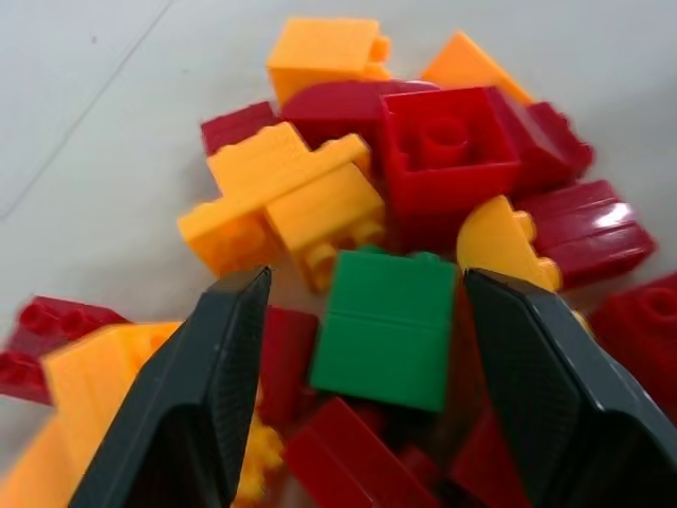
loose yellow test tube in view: N
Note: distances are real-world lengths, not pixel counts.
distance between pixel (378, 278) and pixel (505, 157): 46 mm
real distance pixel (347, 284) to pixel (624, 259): 77 mm
